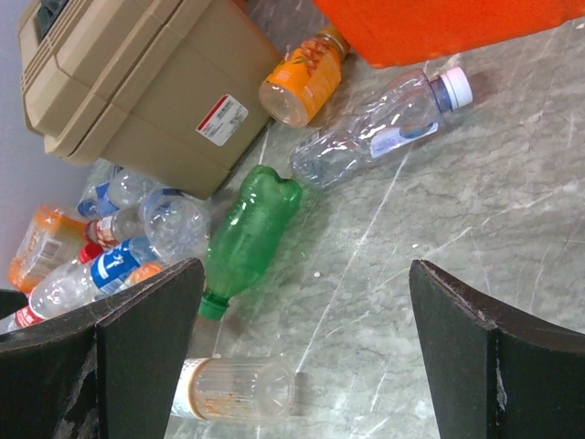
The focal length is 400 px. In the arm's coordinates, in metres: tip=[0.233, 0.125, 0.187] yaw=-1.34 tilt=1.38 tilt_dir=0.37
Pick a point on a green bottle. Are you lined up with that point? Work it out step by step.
Green bottle: pixel (245, 240)
Going straight down, the gripper lands at: (462, 337)
Error right in the image: about -0.180 m
Error up in the image: about 0.103 m
Image right, in the arm's axes = (cos(yaw), sin(yaw)) = (cos(-1.34), sin(-1.34)) = (0.229, -0.973)
Image up, in the arm's axes = (-sin(yaw), cos(yaw)) = (0.973, 0.229)
Move = error right * image right + error up * image up = -0.180 * (0.229, -0.973) + 0.103 * (0.973, 0.229) = (0.059, 0.199) m
Goal = tip + move = (0.233, 0.125) + (0.059, 0.199) = (0.292, 0.324) m
Length of the move = sqrt(0.059^2 + 0.199^2) = 0.208 m
Lined up (within 0.02 m)? 0.208 >= 0.02, so no
